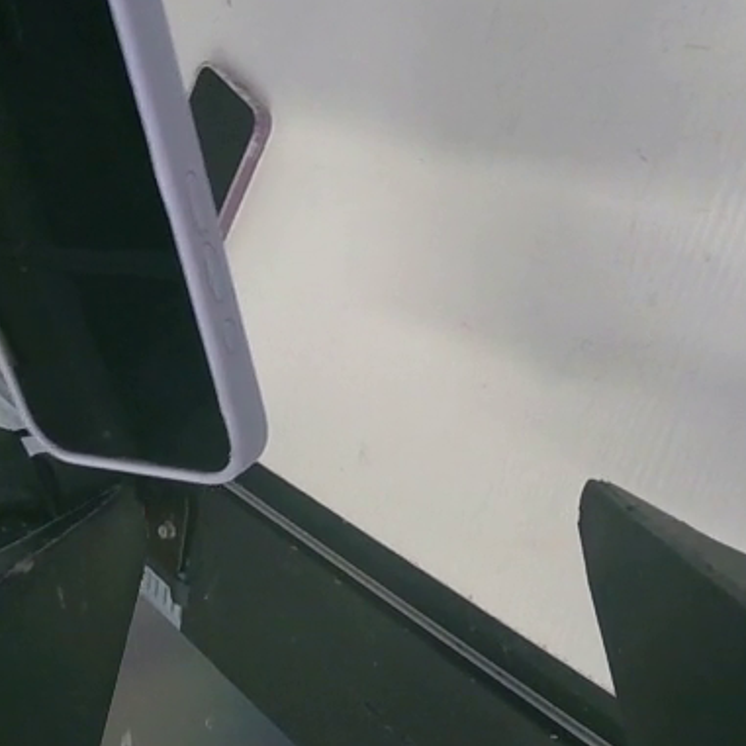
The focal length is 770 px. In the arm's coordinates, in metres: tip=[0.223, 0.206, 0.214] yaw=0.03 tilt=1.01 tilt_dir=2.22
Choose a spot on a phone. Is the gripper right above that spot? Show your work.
Phone: pixel (57, 138)
Where the gripper would land: (717, 408)
Offset right in the image: about -0.049 m
Offset up in the image: about 0.070 m
Image right, in the arm's axes = (cos(yaw), sin(yaw)) = (cos(0.03), sin(0.03)) = (1.000, 0.030)
Image up, in the arm's axes = (-sin(yaw), cos(yaw)) = (-0.030, 1.000)
Move = offset right * image right + offset up * image up = -0.049 * (1.000, 0.030) + 0.070 * (-0.030, 1.000) = (-0.051, 0.069) m
New position = tip + move = (0.223, 0.206) + (-0.051, 0.069) = (0.172, 0.275) m
Length of the move = sqrt((-0.051)^2 + 0.069^2) = 0.086 m
Lined up (within 0.02 m)? 0.086 >= 0.02, so no
